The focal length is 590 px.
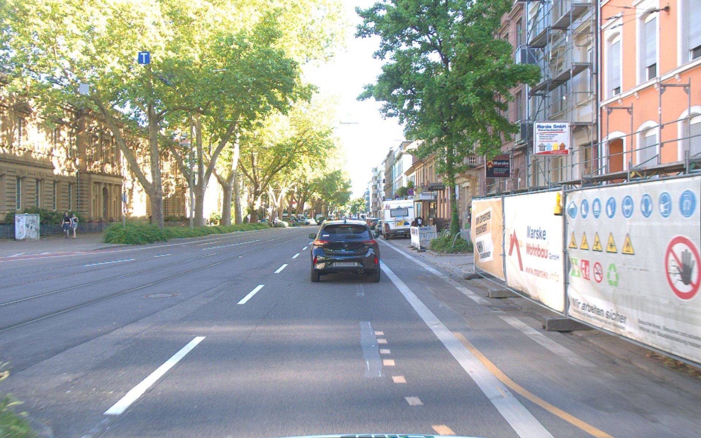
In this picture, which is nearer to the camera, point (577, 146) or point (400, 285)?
point (400, 285)

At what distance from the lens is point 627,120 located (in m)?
18.9

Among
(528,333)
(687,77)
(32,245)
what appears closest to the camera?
(528,333)

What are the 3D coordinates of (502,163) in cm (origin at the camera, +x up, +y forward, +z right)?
(238, 2845, 708)

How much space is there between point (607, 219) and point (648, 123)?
466 inches

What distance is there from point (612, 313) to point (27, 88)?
31443 mm

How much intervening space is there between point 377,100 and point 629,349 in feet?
64.5

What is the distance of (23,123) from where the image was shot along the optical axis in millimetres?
43383

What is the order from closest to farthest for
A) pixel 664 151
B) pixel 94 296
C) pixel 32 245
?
pixel 94 296 < pixel 664 151 < pixel 32 245

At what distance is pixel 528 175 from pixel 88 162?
40677 mm

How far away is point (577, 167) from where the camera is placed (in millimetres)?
23128

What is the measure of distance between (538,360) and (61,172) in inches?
1947

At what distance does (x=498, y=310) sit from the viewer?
10.3 metres

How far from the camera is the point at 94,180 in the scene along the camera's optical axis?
5230 centimetres

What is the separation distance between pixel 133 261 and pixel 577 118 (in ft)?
57.5

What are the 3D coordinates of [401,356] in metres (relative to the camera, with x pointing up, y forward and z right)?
(-1.53, 6.69, 0.52)

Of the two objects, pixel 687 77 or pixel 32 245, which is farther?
pixel 32 245

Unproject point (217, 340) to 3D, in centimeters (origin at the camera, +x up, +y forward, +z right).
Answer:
(-152, 752, -176)

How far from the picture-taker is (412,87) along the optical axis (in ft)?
79.4

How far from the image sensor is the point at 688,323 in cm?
594

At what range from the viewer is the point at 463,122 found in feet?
78.0

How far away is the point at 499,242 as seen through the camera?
12.6 m

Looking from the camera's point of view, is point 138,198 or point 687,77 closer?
point 687,77
